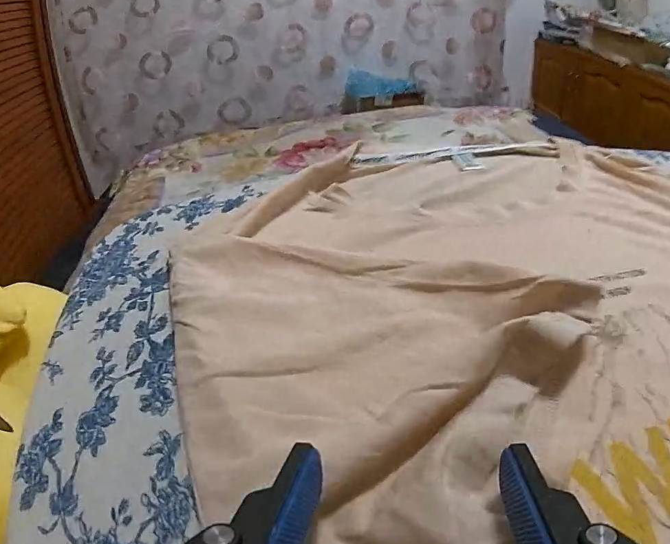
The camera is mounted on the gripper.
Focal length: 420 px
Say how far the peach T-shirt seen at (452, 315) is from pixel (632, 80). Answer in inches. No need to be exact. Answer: 70 in
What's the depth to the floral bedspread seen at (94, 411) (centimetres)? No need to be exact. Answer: 17 cm
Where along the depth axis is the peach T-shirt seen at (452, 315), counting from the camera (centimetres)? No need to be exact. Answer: 19 cm
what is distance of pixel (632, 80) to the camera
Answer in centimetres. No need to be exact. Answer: 129 cm
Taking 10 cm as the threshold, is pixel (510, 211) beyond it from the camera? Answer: Yes
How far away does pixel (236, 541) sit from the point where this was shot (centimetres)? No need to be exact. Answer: 7 cm
